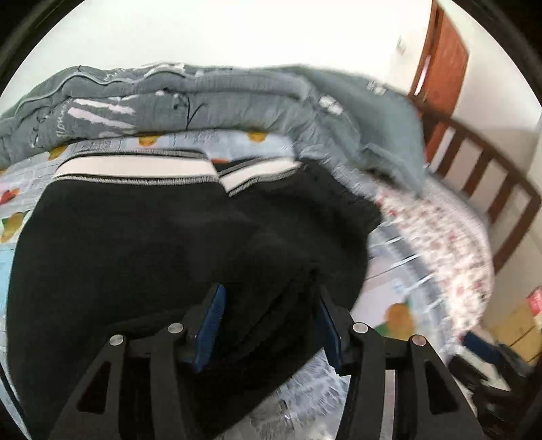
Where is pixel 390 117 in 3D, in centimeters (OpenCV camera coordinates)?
(34.3, -32.8, 44.0)

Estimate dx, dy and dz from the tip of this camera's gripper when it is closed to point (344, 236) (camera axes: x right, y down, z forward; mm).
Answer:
(85, -33, 93)

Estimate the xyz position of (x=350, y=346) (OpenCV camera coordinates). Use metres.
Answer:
(0.031, 0.042, 0.066)

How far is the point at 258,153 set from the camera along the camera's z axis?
1.365ft

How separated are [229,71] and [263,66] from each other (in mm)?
336

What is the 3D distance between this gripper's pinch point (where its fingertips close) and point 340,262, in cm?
10.5

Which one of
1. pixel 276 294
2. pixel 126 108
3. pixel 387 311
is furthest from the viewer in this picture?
pixel 126 108

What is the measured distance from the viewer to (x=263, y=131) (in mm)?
447

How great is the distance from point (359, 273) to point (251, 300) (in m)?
0.14

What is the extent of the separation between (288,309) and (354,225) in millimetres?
150

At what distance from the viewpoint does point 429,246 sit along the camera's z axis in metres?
0.29

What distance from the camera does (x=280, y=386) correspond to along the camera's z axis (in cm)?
11.8

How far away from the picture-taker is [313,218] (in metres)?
0.23

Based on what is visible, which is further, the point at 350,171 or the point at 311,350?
the point at 350,171

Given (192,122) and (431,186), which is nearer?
(192,122)

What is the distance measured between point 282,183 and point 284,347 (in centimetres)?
19.4

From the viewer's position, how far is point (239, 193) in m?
0.24

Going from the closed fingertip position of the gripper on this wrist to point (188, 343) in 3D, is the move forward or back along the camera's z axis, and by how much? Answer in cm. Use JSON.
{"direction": "back", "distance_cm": 6.5}

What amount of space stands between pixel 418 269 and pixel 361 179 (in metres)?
0.26

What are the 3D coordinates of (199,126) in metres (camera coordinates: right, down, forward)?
(-0.143, -0.226, 0.378)

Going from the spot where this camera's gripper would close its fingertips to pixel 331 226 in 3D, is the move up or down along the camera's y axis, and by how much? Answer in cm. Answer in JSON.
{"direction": "up", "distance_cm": 4.4}

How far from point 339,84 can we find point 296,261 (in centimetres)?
64.5

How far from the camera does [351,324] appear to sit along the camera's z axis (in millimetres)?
76

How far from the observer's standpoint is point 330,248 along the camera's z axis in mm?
214

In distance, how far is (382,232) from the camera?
0.937 ft

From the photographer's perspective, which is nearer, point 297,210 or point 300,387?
point 300,387

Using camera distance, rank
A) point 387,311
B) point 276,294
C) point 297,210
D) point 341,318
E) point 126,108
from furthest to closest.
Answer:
point 126,108, point 297,210, point 387,311, point 276,294, point 341,318
